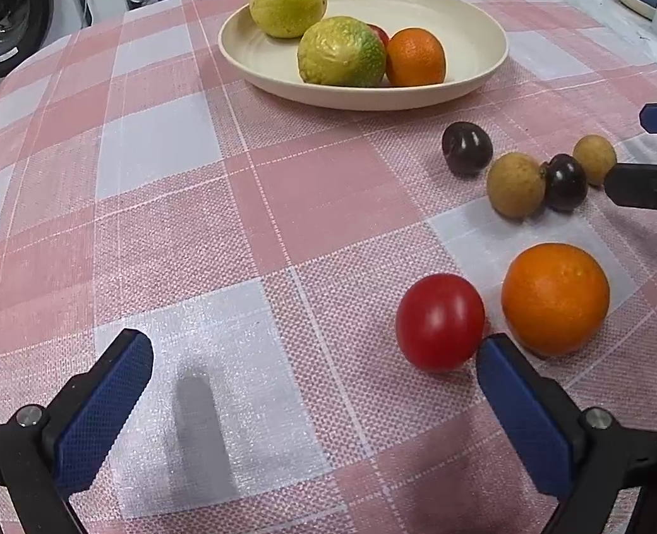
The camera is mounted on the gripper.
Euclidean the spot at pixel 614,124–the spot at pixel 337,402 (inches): 9.6
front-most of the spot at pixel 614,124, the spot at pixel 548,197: spot at pixel 548,197
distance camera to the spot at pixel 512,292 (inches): 4.6
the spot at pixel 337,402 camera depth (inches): 4.8
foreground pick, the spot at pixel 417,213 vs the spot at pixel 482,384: spot at pixel 482,384
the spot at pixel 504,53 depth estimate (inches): 7.6
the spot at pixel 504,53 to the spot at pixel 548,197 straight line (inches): 4.2
